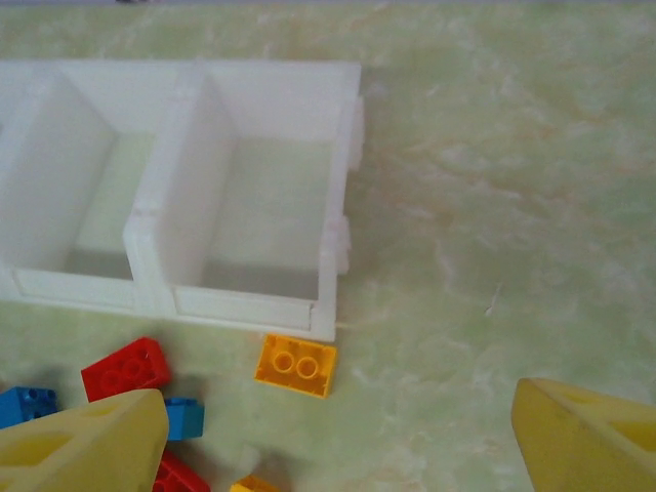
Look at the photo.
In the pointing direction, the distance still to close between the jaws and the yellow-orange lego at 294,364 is 5.3 in.
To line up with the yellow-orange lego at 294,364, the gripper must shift left.
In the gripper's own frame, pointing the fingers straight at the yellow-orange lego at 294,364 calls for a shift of 1.0 in to the left and 4.2 in down.
